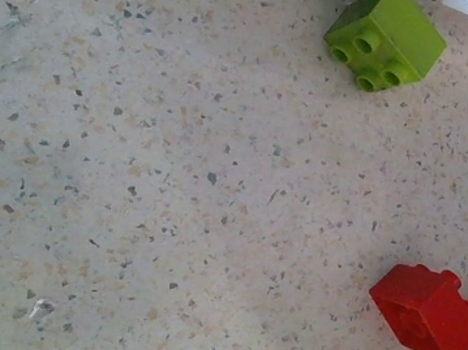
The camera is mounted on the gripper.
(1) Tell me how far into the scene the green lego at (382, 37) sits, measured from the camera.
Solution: roughly 17.7 centimeters
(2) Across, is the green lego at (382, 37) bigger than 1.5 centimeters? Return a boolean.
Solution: true
